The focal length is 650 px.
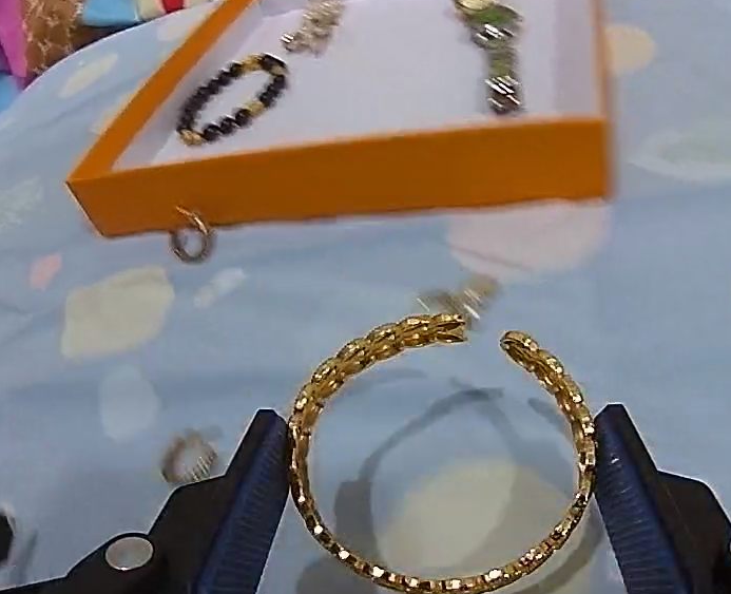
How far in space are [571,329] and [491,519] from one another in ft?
0.183

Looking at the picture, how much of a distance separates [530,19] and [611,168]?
0.465ft

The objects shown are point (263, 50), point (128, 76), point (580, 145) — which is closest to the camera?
point (580, 145)

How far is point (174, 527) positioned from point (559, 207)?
0.152 m

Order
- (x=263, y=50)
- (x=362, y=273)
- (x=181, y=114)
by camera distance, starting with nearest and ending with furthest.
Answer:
(x=362, y=273) < (x=181, y=114) < (x=263, y=50)

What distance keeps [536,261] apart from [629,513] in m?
0.104

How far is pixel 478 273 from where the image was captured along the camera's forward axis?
0.188 meters

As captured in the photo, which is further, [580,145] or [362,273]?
[362,273]

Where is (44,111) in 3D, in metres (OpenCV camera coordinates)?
(-0.236, -0.130, 0.421)

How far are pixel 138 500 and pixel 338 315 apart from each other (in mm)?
81

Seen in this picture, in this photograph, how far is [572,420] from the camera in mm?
121

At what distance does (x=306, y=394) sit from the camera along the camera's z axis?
129 millimetres

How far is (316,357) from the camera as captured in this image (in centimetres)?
18.7

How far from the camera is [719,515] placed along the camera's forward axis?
0.079 metres

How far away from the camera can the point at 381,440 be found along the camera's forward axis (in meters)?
0.162

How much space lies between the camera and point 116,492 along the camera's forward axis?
0.178m

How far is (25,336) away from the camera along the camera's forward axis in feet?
0.799

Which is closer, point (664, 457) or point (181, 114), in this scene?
point (664, 457)

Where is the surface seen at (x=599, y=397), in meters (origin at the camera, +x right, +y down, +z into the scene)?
(0.056, 0.025, 0.149)

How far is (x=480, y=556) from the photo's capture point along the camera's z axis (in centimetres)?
13.3

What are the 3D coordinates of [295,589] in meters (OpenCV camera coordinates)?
(-0.018, 0.068, 0.142)

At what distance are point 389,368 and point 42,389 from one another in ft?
0.440

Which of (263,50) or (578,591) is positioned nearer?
(578,591)
